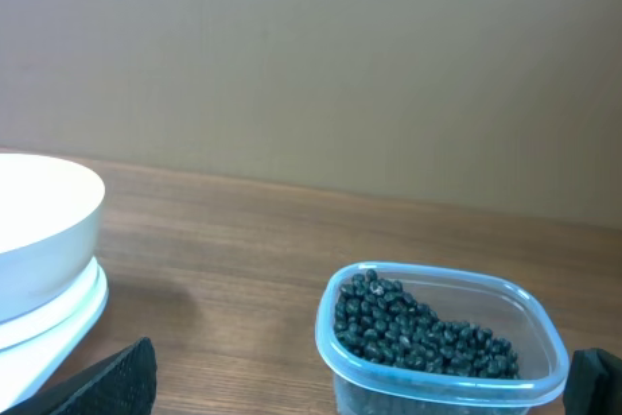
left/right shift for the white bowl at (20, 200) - Left: 29 centimeters
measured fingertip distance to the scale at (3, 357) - 30 centimeters
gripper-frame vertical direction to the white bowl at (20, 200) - Down
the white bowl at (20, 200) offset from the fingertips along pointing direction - 25 centimeters
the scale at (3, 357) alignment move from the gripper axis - Left: 23 centimeters, down: 13 centimeters
